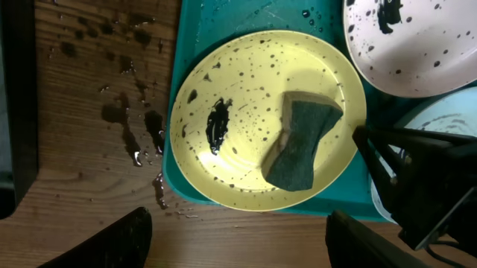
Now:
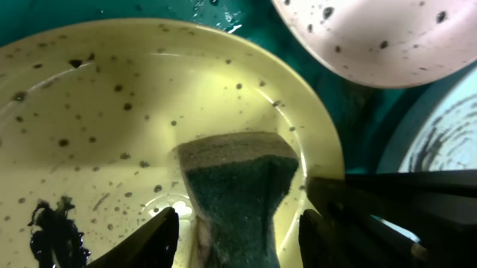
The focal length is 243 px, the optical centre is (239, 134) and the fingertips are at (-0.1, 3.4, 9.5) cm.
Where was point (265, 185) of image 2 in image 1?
[325, 117]
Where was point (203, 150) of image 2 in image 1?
[300, 94]
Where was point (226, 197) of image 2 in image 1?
[307, 118]
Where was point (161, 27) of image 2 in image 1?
[306, 37]
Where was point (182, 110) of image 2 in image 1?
[294, 74]
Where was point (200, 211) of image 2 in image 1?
[288, 124]
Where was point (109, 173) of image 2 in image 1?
[252, 94]
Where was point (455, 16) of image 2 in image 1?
[445, 65]
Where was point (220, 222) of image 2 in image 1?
[298, 130]
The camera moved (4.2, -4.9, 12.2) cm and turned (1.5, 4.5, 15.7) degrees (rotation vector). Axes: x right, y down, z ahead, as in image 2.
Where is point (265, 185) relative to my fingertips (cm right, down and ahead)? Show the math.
In image 1: (325, 117)
Lens distortion: small
With the camera's turn undone = (325, 117) rotated by (-1.5, -4.5, -15.7) degrees = (297, 104)
Shift in y = 104 - 185 = -81 px
Pixels from centre = 104 - 134 = -30 px
Depth = (focal length * move down - pixels from centre * move ahead) / shift = (243 * (-4.9) - (-30) * 12.2) / (-81) = (-1190.7 - (-366)) / (-81) = -824.7 / (-81) = 10.2 cm
Right of the camera = (x - centre x) * depth / focal length = (265 - 239) * 10.2 / 243 = 1.1 cm
Down from the camera = (y - centre y) * depth / focal length = (185 - 134) * 10.2 / 243 = 2.1 cm
From the fingertips = (right, down, depth) - fingertips = (1.1, 2.1, 10.2) - (-0.1, 3.4, 9.5) = (1.2, -1.3, 0.7) cm
Between the fingers? maybe
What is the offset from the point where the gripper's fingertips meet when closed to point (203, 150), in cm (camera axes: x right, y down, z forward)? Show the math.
In image 1: (300, 94)
Lens distortion: small
With the camera's turn undone = (300, 94) rotated by (-1.5, -4.5, -15.7) degrees = (268, 89)
Shift in x = 268 - 203 = 65 px
Pixels from centre = 268 - 239 = 29 px
Depth = (focal length * move right - pixels from centre * move ahead) / shift = (243 * 4.2 - 29 * 12.2) / 65 = (1020.6 - 353.8) / 65 = 666.8 / 65 = 10.3 cm
Right of the camera = (x - centre x) * depth / focal length = (203 - 239) * 10.3 / 243 = -1.5 cm
Down from the camera = (y - centre y) * depth / focal length = (150 - 134) * 10.3 / 243 = 0.7 cm
From the fingertips = (right, down, depth) - fingertips = (-1.5, 0.7, 10.3) - (-0.1, 3.4, 9.5) = (-1.4, -2.7, 0.8) cm
Between the fingers? no
